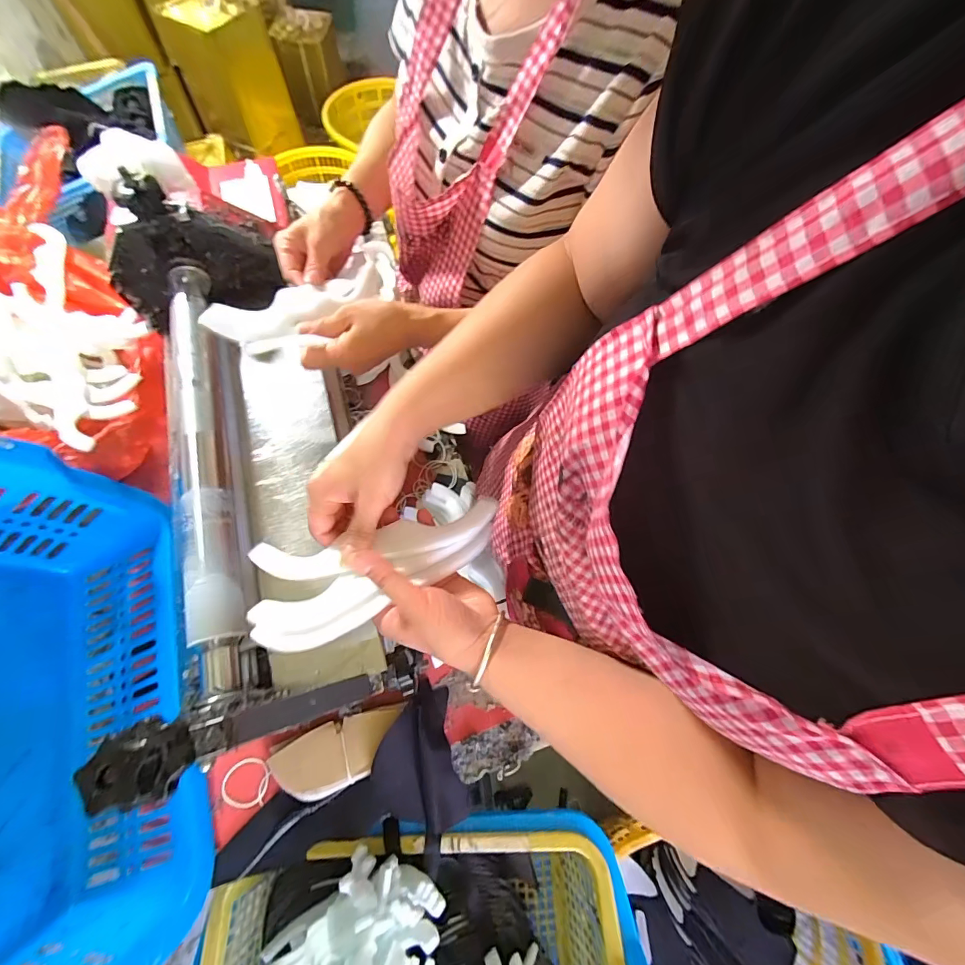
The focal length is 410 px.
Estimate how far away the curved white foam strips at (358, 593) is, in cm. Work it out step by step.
Edges: (250, 558), (497, 509)
Actual size: about 21.3 cm
Apparent size = sqrt((497 - 250)^2 + (558 - 509)^2) = 252 px
Depth = focal length * actual size / apparent size = 410 * 21.3 / 252 = 34.7 cm
